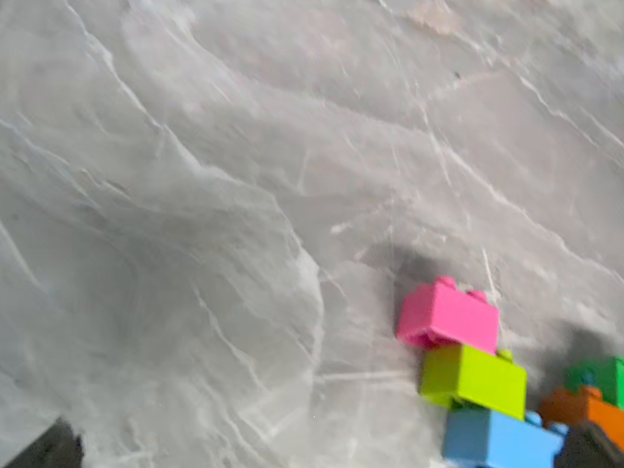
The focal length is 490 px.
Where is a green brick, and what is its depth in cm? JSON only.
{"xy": [469, 376], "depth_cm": 19.7}
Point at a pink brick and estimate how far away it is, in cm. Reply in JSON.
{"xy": [444, 315], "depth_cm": 20.4}
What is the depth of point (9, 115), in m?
0.205
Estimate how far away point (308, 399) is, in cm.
20.2
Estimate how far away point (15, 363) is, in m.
0.173
